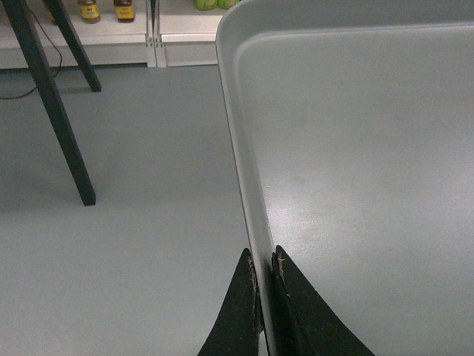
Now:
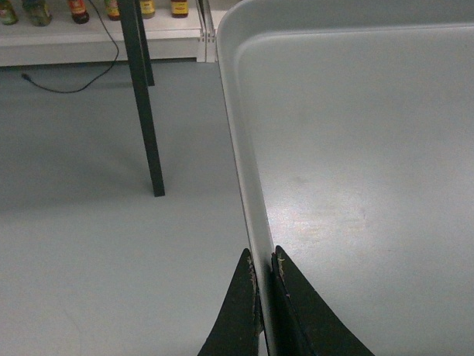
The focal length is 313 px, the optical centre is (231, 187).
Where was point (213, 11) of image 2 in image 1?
[162, 15]
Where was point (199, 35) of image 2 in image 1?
[144, 40]
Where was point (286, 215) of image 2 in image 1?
moved
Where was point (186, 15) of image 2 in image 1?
[132, 19]
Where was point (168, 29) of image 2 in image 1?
[111, 34]
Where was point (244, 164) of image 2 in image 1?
moved
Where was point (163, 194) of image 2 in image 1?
[93, 203]
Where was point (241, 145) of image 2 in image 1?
moved
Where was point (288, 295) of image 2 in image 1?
on the gripper
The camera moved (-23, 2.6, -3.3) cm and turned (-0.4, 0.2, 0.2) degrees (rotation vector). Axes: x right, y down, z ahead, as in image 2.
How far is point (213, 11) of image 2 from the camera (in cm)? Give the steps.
Same point in image 1: (162, 15)
Lens distortion: small
Without the rotation = (162, 15) rotated by (0.4, -0.2, -0.2) degrees = (160, 12)
Shift in x = 160 - 213 = -53 px
Pixels from centre = 160 - 231 = -71 px
Depth = (focal length · move right - pixels from centre · move ahead) / shift = (313 · (-23) - (-71) · (-3.3)) / (-53) = (-7199 - 234.3) / (-53) = -7433.3 / (-53) = 140.3 cm
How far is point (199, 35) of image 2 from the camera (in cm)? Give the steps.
Same point in image 1: (144, 40)
Lens distortion: small
Without the rotation = (144, 40) rotated by (0.4, -0.2, -0.2) degrees = (142, 37)
Shift in x = 142 - 199 = -57 px
Pixels from centre = 142 - 231 = -89 px
Depth = (focal length · move right - pixels from centre · move ahead) / shift = (313 · (-23) - (-89) · (-3.3)) / (-57) = (-7199 - 293.7) / (-57) = -7492.7 / (-57) = 131.5 cm
